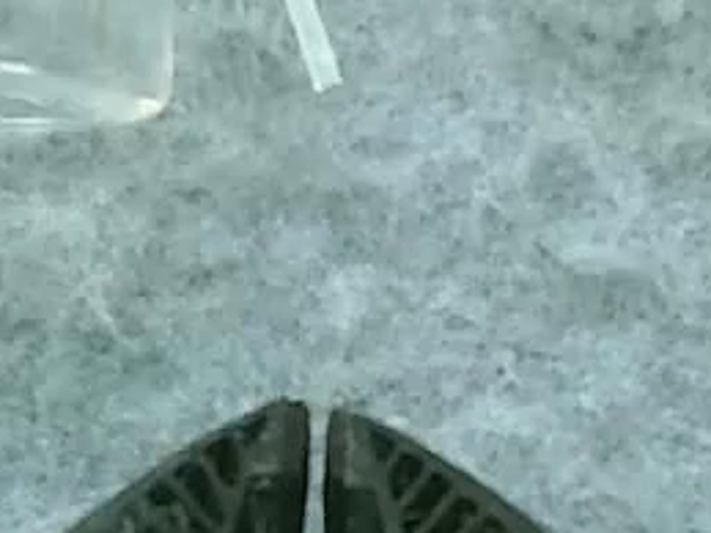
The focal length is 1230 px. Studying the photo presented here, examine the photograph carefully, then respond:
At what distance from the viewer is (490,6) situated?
140mm

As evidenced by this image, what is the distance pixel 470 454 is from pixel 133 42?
2.41 inches

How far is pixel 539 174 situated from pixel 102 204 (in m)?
0.05

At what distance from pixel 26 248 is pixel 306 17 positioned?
0.04 metres

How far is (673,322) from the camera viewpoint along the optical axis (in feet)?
0.44

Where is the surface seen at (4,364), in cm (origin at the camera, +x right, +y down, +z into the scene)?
(-4.0, 1.1, 14.2)

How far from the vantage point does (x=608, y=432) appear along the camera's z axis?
0.13 meters

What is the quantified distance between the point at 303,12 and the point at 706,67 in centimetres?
4.6

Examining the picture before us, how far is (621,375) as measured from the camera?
13.4 cm

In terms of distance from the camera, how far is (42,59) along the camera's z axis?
0.477 feet

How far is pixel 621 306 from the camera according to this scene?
135 millimetres

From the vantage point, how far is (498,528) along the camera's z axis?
0.11 meters

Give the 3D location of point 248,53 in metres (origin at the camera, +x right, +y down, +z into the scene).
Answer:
(-0.012, -0.025, 0.143)

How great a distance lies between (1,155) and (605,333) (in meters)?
0.07

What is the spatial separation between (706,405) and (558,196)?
2.8 cm

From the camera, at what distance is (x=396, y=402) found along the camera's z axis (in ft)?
0.45

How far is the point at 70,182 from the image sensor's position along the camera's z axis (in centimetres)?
14.4

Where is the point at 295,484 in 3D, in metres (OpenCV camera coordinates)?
(-0.006, 0.020, 0.115)
